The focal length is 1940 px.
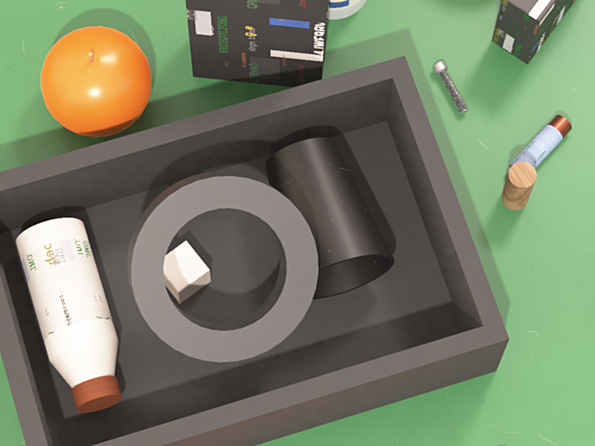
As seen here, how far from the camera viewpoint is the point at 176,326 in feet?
3.863

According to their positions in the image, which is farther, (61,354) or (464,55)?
(464,55)

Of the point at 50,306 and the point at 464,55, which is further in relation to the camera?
the point at 464,55

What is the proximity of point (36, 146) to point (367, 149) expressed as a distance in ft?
0.734

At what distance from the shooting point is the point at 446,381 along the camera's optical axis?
1242 mm

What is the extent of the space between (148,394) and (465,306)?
0.212 meters

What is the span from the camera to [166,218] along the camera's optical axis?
116.6 cm

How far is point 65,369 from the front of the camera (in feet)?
3.999

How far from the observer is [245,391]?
4.099 feet

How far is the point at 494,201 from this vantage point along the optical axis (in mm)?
1298

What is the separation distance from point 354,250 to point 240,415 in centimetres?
12.8

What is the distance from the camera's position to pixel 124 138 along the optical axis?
4.036ft

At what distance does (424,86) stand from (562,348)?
206 mm

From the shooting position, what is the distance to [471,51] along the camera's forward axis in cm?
133.6

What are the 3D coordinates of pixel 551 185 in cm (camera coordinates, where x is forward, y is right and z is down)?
(130.3, 17.1, -2.5)

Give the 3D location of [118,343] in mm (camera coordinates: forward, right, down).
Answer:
(1259, -116, 78)

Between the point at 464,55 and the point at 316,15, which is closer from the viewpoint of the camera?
the point at 316,15
